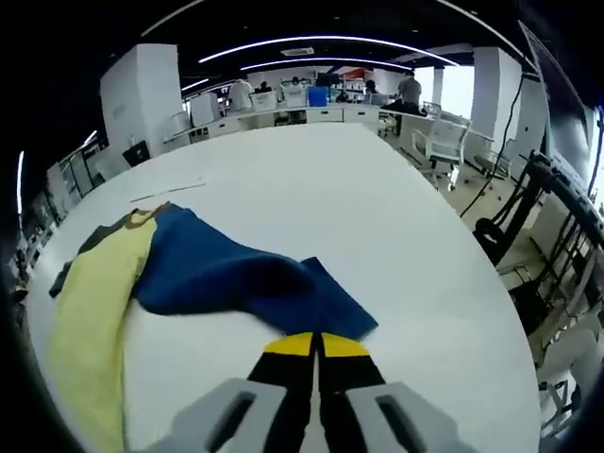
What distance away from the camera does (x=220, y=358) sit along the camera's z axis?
0.407 feet

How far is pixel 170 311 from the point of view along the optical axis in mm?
153

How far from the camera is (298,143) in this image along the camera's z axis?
0.540 meters

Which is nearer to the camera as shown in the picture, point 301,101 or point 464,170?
point 301,101

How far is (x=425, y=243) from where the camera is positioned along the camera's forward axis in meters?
0.206

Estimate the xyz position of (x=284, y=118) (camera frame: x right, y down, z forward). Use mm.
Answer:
(-686, -3019, 4165)

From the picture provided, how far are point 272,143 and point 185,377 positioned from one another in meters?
0.625

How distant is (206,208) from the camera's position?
295mm

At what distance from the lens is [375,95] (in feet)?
10.219

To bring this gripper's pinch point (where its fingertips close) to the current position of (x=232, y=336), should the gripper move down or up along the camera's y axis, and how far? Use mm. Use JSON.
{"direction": "down", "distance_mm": 22}

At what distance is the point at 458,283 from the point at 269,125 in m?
4.756

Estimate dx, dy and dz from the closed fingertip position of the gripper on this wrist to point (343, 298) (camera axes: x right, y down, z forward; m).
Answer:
(0.015, -0.008, 0.031)

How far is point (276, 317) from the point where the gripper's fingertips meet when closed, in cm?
4.4

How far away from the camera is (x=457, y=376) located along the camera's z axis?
9.5cm

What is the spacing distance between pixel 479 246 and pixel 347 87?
6340 millimetres

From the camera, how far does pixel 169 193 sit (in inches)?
14.51

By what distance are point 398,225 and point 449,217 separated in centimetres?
9.6

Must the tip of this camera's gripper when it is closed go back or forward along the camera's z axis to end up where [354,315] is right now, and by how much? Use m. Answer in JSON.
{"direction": "forward", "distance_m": 0.020}

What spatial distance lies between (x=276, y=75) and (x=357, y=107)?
16.277ft

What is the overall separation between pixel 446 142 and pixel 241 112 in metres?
2.517

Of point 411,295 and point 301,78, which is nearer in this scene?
point 411,295

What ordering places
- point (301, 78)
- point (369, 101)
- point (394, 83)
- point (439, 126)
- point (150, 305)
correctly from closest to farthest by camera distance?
point (150, 305), point (439, 126), point (369, 101), point (394, 83), point (301, 78)

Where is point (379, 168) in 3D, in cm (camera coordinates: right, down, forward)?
(13.8, -15.0, 37.2)

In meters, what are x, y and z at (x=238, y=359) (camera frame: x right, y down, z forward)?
(-0.057, 0.090, 0.125)

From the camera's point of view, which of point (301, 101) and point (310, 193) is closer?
point (310, 193)

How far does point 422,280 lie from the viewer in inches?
6.64

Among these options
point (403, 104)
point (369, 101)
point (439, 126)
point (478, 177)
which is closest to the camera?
point (439, 126)
